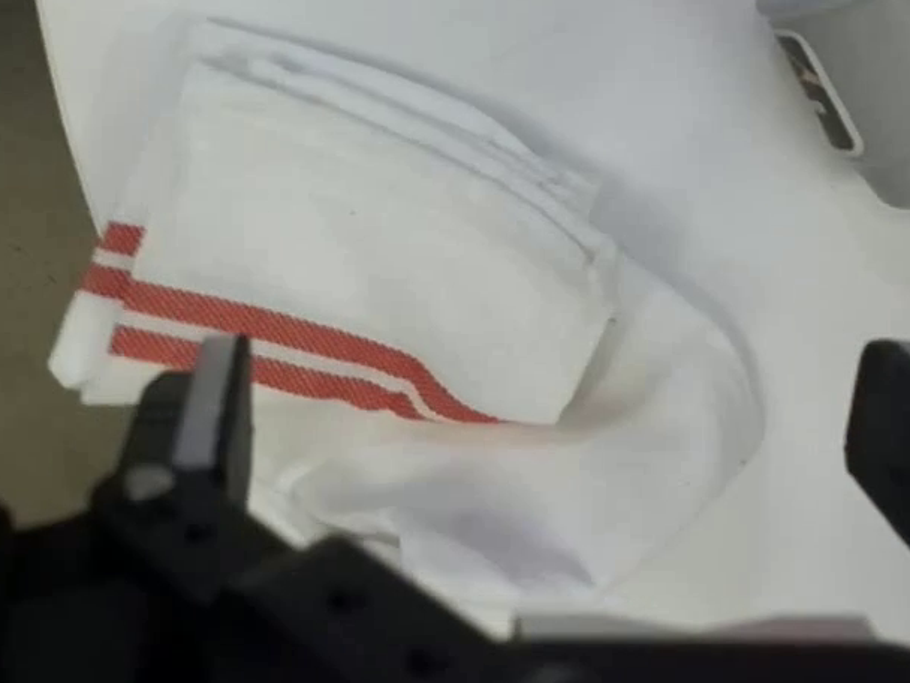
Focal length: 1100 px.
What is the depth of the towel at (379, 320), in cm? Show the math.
Actual size ~ 20.2 cm
Endpoints: (119, 205), (729, 475)
Size in pixels = sqrt((729 - 119)**2 + (475 - 205)**2) = 667 px
Distance = focal length * actual size / size in pixels = 1100 * 20.2 / 667 = 33.3 cm
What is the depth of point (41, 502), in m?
1.444
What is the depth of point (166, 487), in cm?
11.5
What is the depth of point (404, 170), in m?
0.316
